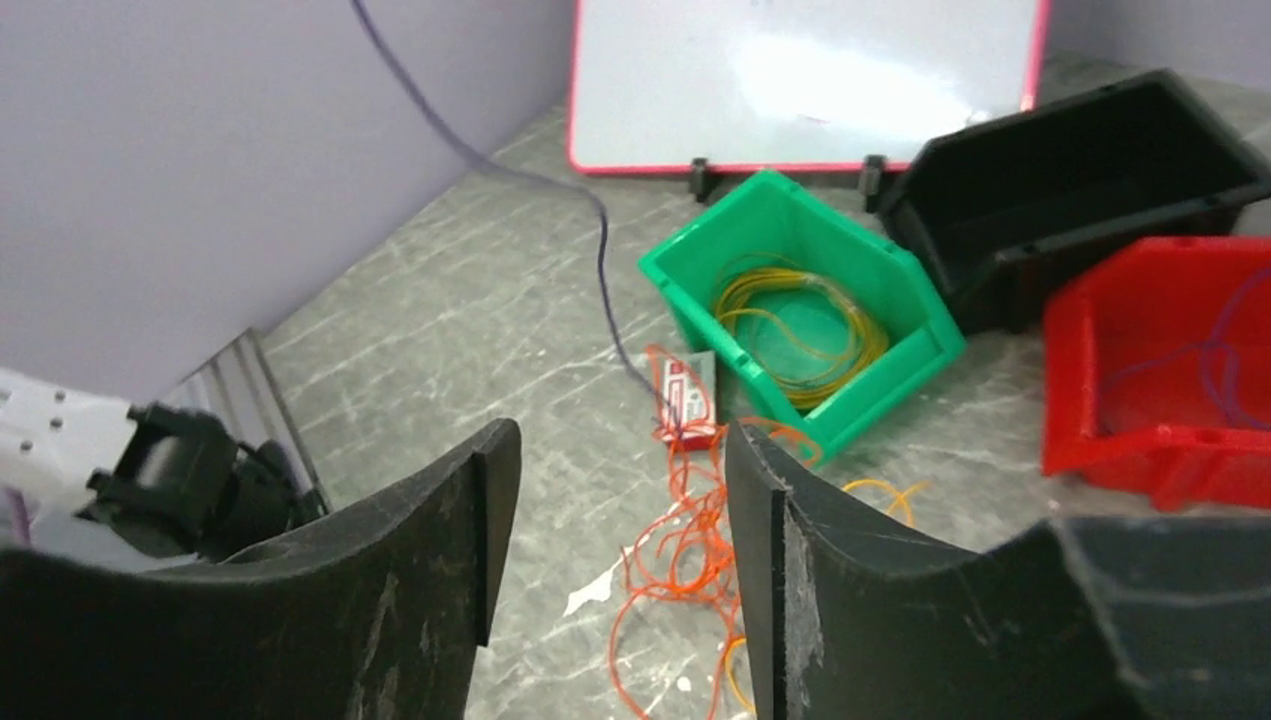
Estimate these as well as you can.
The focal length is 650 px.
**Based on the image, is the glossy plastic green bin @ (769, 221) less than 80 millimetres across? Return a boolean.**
false

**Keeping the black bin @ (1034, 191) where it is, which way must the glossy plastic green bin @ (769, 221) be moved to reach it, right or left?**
right

